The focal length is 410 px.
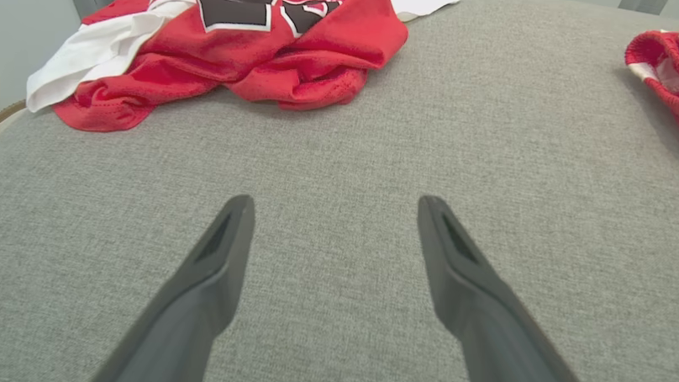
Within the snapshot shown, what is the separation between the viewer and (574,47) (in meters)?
0.332

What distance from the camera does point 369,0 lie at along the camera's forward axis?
26.9 cm

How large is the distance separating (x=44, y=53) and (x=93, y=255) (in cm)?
63.8

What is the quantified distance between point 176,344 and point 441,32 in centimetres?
33.1

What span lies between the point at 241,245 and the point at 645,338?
0.187 m

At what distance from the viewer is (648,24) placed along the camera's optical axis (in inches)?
15.18

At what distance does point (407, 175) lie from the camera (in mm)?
227

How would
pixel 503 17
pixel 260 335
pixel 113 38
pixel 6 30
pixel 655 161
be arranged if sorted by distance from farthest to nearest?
pixel 6 30 → pixel 503 17 → pixel 113 38 → pixel 655 161 → pixel 260 335

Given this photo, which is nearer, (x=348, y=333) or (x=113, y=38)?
(x=348, y=333)

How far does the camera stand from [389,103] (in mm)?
265

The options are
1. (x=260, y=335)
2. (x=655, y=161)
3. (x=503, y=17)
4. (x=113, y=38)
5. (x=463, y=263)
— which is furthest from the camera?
(x=503, y=17)

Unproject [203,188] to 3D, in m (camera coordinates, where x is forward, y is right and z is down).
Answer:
(0.216, -0.072, -0.001)

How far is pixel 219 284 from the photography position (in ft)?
0.255

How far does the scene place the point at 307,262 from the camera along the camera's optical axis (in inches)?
7.62

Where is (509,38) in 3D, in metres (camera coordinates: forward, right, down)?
(0.336, 0.138, -0.124)

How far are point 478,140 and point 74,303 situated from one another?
22.7 cm

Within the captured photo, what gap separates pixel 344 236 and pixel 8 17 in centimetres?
66.6

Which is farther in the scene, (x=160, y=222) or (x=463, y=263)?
(x=160, y=222)

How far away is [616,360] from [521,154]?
115mm

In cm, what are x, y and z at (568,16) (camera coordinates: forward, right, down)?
(38.1, 21.1, -16.1)

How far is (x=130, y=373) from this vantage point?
0.059 m

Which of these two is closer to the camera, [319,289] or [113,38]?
[319,289]

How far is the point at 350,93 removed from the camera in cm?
25.9
